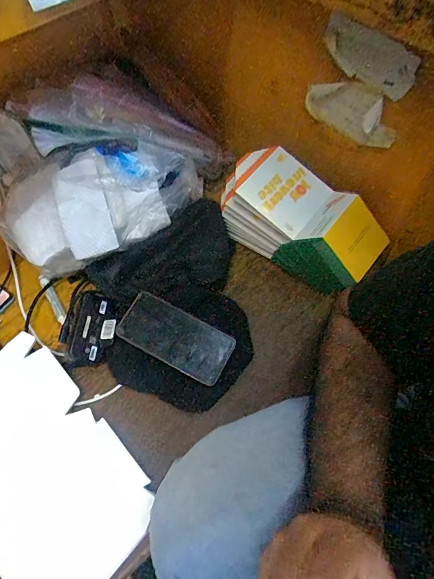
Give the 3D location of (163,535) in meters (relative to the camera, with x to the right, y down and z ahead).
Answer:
(-0.052, 0.242, 0.375)

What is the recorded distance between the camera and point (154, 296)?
0.568 meters

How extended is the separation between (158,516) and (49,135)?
0.524 meters

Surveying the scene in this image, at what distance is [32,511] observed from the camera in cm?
47.4

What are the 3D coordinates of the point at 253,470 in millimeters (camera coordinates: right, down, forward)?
(38, 184, 388)

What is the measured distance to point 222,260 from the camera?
629 millimetres

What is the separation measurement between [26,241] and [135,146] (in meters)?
0.217

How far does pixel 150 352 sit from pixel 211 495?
217 mm

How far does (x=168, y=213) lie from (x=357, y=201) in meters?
0.272

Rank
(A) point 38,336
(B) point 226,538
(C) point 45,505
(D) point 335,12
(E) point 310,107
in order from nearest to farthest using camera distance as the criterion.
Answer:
(B) point 226,538 < (D) point 335,12 < (C) point 45,505 < (E) point 310,107 < (A) point 38,336

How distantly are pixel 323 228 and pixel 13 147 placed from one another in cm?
50.2

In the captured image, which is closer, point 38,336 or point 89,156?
point 89,156

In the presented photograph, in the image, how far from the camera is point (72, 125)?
1.848 ft

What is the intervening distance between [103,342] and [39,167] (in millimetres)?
279

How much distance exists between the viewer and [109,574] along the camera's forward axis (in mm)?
437

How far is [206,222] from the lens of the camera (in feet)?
2.033

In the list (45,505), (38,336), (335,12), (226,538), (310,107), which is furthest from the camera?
(38,336)

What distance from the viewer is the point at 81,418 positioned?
51.8 cm

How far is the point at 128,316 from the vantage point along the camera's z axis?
1.819 feet

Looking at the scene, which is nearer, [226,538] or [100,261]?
[226,538]

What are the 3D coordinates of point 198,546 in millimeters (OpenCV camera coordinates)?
(-17, 237, 352)

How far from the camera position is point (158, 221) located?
57.4 cm
